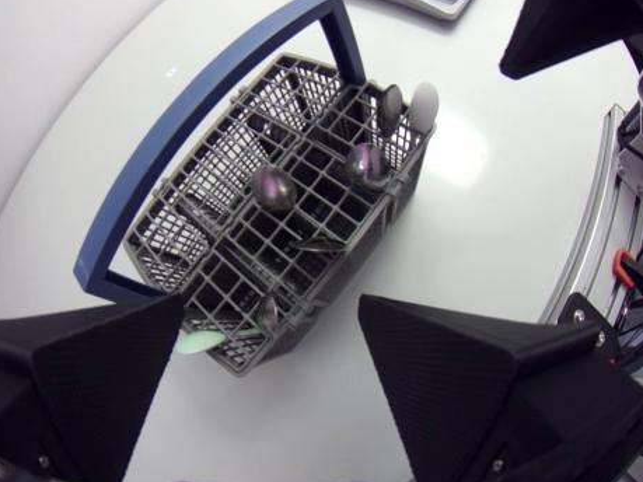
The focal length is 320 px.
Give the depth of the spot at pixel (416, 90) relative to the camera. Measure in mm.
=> Around 186 mm.
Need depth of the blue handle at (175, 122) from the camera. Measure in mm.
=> Around 117 mm.
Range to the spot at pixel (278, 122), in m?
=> Around 0.224 m.
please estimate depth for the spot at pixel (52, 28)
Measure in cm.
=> Around 35.4 cm.
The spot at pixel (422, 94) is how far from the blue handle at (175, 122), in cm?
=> Around 15.0 cm.
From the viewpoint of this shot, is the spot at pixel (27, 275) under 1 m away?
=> Yes.
